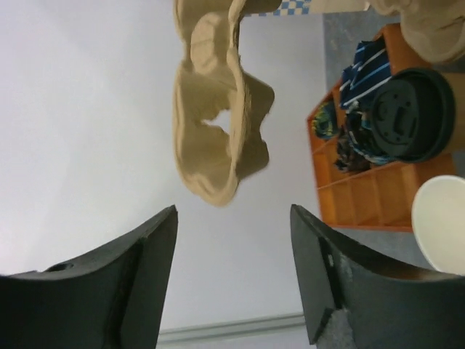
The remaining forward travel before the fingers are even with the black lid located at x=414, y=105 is 116 millimeters.
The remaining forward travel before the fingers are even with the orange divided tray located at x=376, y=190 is 167 millimeters.
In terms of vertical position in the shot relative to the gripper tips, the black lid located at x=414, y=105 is further up.
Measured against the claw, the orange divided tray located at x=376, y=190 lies right.
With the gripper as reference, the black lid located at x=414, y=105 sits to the right.
